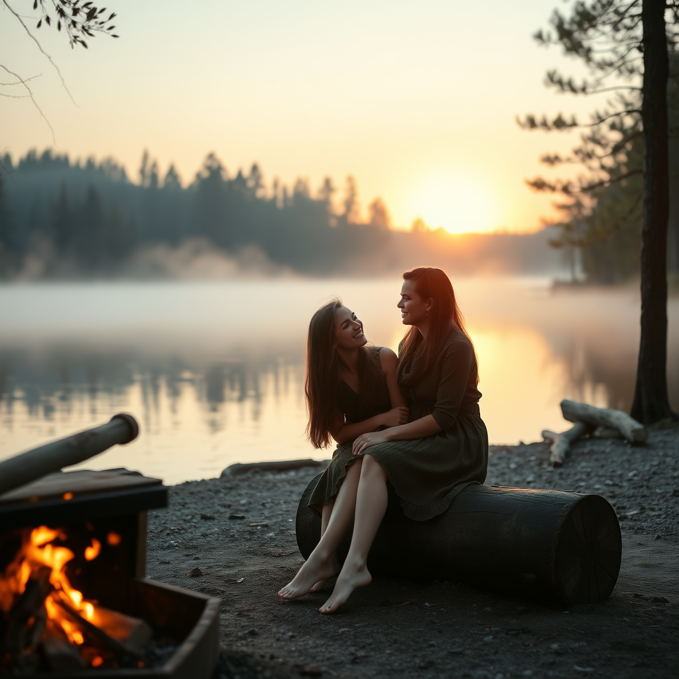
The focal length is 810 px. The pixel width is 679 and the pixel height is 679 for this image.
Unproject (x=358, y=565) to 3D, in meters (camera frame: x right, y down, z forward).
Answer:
(0.10, 1.19, 4.25)

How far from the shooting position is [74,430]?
495 inches

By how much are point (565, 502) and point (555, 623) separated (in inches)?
23.6

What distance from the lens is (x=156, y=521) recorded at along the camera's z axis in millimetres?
6605

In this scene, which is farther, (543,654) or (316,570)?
(316,570)

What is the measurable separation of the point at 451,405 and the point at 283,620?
148 cm

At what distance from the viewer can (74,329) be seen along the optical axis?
44.2m

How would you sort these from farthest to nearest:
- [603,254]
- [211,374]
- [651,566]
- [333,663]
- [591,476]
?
1. [603,254]
2. [211,374]
3. [591,476]
4. [651,566]
5. [333,663]

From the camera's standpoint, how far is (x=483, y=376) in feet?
64.5

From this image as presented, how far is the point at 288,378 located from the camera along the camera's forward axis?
1972 cm

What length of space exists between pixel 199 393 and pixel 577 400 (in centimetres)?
769

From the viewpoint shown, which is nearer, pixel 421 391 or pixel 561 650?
pixel 561 650

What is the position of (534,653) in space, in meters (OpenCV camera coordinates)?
(0.88, 1.42, 3.66)

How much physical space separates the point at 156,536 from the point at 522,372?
50.0 feet

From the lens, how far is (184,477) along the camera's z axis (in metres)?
9.62

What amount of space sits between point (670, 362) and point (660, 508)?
15.5 meters

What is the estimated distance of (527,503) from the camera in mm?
4246

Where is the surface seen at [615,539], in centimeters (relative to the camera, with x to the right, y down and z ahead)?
(150, 108, 437)

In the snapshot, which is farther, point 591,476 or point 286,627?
point 591,476

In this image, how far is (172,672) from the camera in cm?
264

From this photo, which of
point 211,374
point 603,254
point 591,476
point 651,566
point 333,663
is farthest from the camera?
point 603,254

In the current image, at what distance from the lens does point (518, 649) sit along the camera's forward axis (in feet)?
12.2

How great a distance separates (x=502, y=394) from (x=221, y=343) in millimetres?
16746
